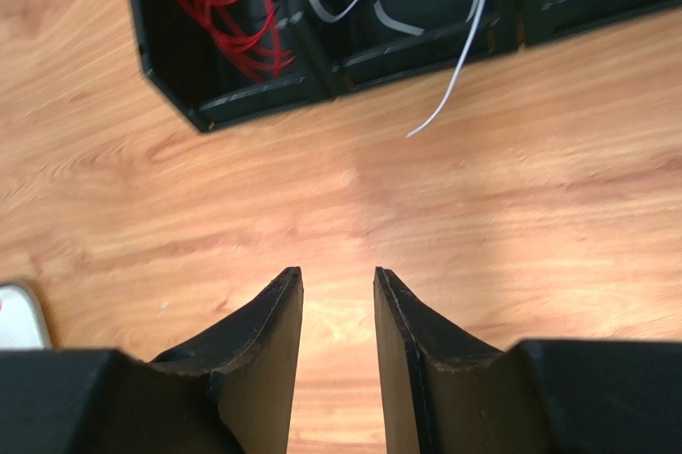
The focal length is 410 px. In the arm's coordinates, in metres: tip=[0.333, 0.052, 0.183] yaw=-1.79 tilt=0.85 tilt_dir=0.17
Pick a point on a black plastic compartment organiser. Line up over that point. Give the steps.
Black plastic compartment organiser: pixel (358, 55)
Spot straight below the gripper: (428, 225)
Gap right in the image: about -0.035 m
Gap up in the image: about 0.112 m
Image right, in the arm's axes = (cos(yaw), sin(yaw)) = (cos(-1.79), sin(-1.79)) = (-0.217, -0.976)
Image up, in the arm's axes = (-sin(yaw), cos(yaw)) = (0.976, -0.217)
Move = gap right * image right + gap up * image up = -0.035 * (-0.217, -0.976) + 0.112 * (0.976, -0.217) = (0.117, 0.010) m
Goal = tip + move = (0.333, 0.052) + (0.117, 0.010) = (0.450, 0.062) m
Length of the move = sqrt(0.117^2 + 0.010^2) = 0.117 m
Lined up to begin with (within 0.02 m)? 0.117 >= 0.02, so no
